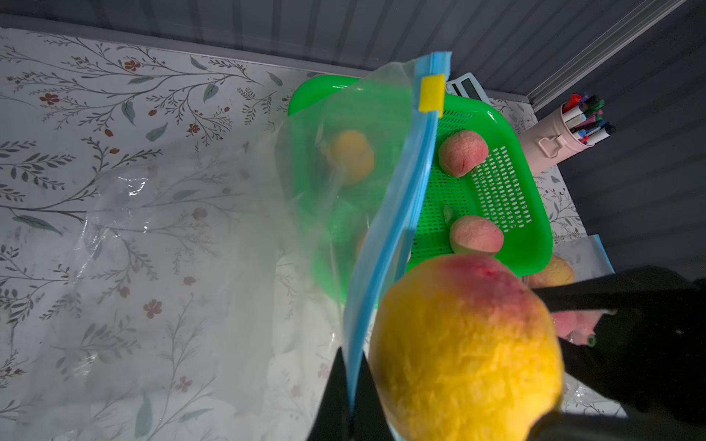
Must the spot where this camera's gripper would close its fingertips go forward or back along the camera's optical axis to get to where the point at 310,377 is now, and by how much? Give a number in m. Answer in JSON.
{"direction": "forward", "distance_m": 0.194}

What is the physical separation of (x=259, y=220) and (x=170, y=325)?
0.458ft

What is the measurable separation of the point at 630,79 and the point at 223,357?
2.944ft

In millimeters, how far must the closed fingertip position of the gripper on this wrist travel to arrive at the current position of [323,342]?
228

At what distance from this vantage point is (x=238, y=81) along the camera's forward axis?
37.2cm

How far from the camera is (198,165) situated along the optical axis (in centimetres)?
31.6

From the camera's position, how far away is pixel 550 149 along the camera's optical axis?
0.483 m

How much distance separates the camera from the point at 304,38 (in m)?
0.404

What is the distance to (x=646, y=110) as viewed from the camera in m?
0.517

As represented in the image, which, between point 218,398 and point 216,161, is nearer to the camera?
point 218,398

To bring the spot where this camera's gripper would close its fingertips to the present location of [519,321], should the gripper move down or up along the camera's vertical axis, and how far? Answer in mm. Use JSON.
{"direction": "up", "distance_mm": 20}

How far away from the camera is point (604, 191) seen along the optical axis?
23.03 inches

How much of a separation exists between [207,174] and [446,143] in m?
0.364

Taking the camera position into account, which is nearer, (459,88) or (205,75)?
(205,75)

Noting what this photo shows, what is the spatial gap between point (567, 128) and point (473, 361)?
552 mm

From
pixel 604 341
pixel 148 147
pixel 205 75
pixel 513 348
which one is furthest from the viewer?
pixel 205 75

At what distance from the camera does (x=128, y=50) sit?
328 mm

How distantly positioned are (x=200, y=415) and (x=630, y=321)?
337mm

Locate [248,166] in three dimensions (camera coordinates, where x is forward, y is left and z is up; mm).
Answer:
(338, 143, 68)

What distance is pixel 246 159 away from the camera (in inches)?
13.37

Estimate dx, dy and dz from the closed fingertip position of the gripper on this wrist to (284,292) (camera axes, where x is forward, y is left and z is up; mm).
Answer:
(208, 84, -33)

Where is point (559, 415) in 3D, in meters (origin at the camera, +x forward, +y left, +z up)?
(0.077, -0.065, -0.057)

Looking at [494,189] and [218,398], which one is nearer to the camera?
[218,398]

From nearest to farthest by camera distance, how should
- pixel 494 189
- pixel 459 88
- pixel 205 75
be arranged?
1. pixel 205 75
2. pixel 494 189
3. pixel 459 88

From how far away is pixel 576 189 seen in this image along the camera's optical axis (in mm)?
634

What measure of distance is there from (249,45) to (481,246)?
1.500 feet

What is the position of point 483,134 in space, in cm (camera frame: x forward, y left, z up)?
(42.8, -22.6, 13.9)
